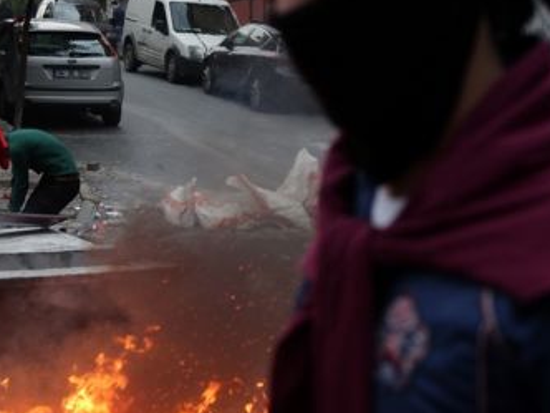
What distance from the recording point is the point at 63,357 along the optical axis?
200 inches

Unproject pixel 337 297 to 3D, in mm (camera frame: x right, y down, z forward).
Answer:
(70, 103, 1287)

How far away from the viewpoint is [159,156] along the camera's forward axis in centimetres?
1502

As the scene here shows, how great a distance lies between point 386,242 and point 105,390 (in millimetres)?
3921

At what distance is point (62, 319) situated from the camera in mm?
5132

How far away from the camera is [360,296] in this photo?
4.06 ft

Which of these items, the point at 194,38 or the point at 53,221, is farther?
the point at 194,38

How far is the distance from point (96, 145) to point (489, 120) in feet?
49.0

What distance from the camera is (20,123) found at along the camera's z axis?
16154 millimetres

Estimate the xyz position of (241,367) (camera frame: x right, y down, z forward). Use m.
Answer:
(-0.15, 0.73, 5.21)

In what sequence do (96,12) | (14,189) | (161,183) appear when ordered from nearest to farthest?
(14,189) < (161,183) < (96,12)

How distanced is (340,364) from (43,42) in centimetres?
1634

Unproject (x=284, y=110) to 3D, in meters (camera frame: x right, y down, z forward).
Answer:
(0.15, -1.59, 18.83)

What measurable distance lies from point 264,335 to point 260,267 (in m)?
0.37

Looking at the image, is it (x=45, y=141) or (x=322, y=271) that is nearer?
(x=322, y=271)

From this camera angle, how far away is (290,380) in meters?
1.44

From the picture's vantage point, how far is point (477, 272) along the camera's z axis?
43.5 inches

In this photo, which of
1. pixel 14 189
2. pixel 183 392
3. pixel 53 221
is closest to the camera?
pixel 183 392

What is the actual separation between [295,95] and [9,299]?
12.5 metres

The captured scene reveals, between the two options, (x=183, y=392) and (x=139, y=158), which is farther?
(x=139, y=158)

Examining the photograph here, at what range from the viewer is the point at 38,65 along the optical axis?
16.7 meters

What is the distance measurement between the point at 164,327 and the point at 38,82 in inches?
477

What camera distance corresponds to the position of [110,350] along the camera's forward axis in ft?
16.8
